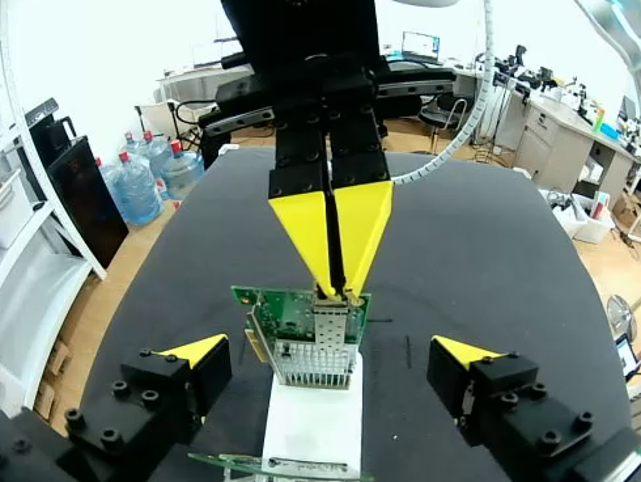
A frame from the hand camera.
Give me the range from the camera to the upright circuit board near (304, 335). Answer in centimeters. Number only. 14.5
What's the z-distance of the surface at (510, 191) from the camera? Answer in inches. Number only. 17.2
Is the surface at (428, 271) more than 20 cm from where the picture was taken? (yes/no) yes
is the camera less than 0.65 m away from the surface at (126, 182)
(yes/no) no
